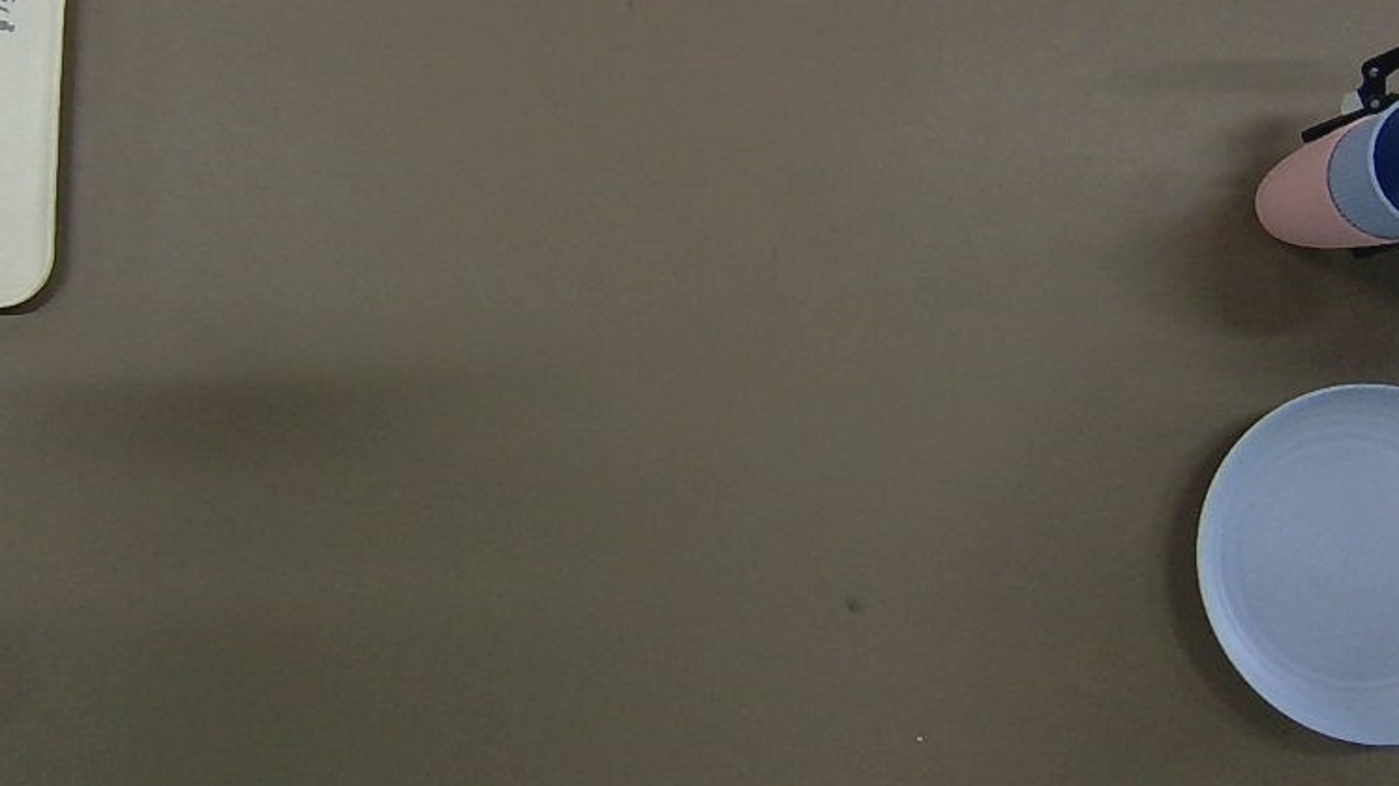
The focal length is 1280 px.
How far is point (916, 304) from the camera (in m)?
0.853
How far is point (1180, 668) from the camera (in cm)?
83.2
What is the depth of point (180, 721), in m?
0.824
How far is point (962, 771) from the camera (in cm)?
81.9
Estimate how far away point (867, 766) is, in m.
0.820
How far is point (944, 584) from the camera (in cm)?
83.9
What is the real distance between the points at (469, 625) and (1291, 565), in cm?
53.4
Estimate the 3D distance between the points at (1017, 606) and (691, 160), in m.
0.364
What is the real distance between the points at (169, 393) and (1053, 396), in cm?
58.4
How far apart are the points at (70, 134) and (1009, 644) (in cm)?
70.7
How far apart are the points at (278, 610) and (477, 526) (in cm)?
14.0
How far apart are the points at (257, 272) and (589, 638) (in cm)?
32.7
